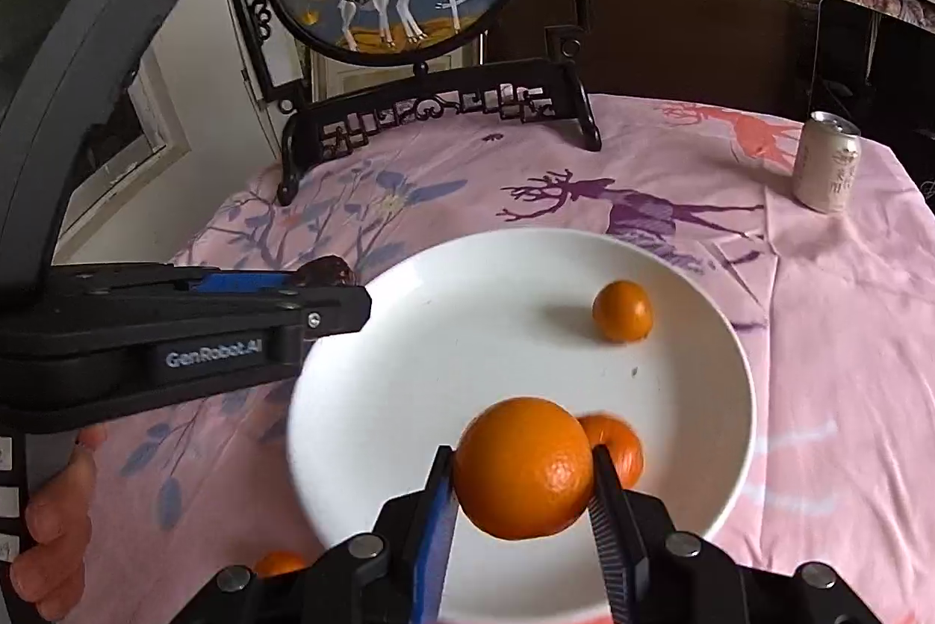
* **width (the orange) (centimeters):** 3
* **dist the drink can seen at [826, 162] to the black carved stand seen at [435, 107] (centimeters):** 44
* **farther target (the plate, the drink can):** drink can
